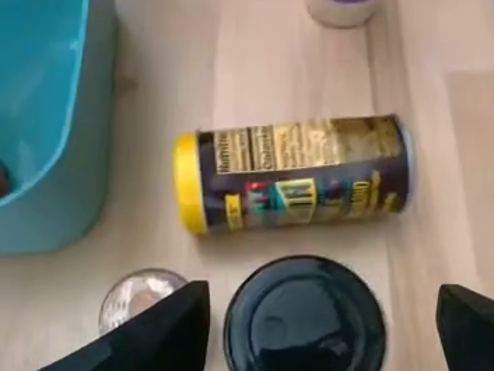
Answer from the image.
The yellow-lidded jar at x=293, y=175 is roughly 5 centimeters across.
The distance from the camera to the dark-capped jar at x=307, y=336 comes out to 12 centimeters.
At its longest, the yellow-lidded jar at x=293, y=175 measures roughly 10 centimeters.
